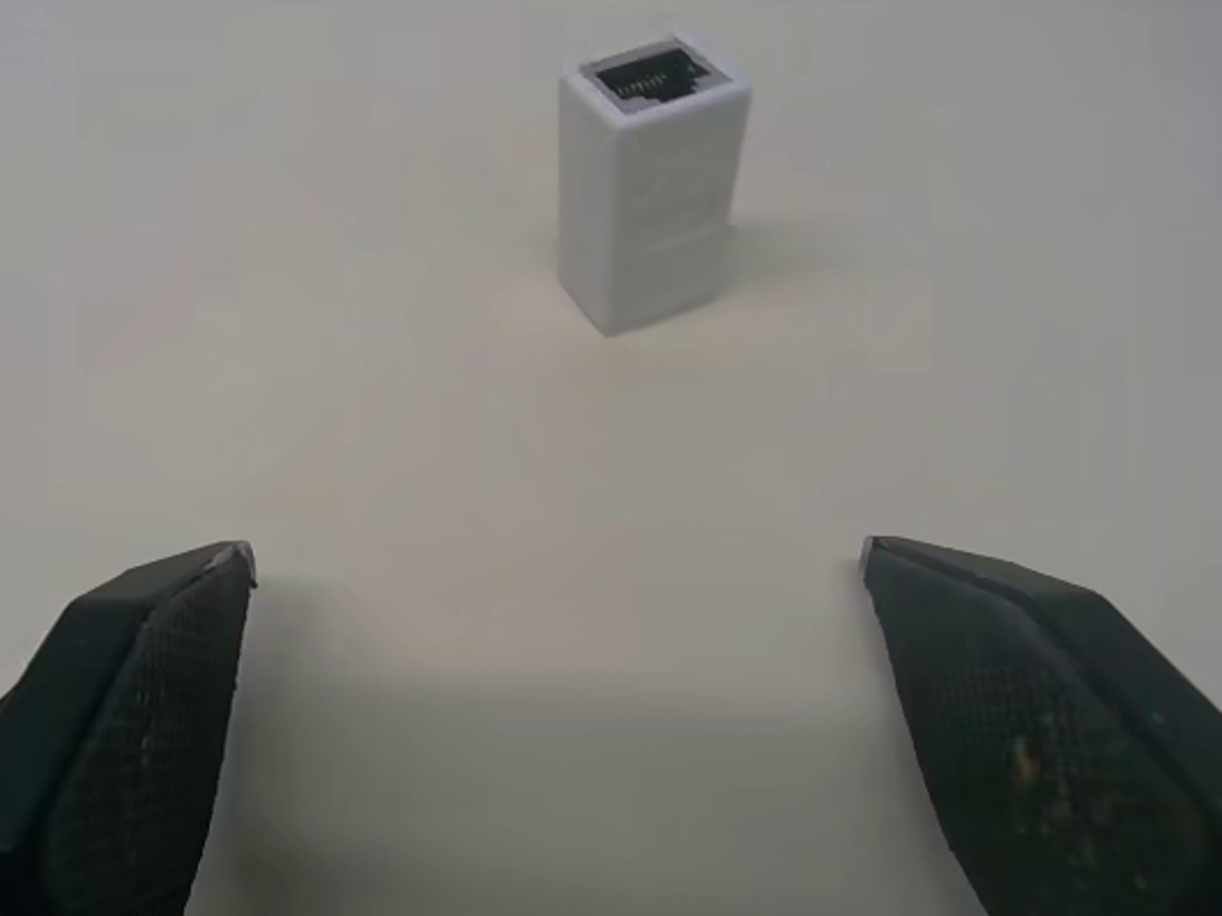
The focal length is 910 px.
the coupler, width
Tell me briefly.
Side to side, the width of the coupler is about 1 in.
